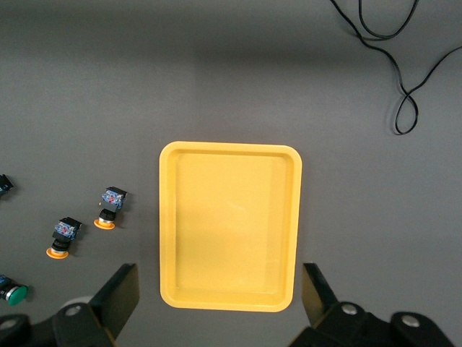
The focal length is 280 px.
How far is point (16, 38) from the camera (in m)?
0.530
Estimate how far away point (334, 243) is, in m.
0.566
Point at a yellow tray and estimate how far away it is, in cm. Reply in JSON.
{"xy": [230, 225], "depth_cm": 56.3}
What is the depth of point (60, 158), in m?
0.559
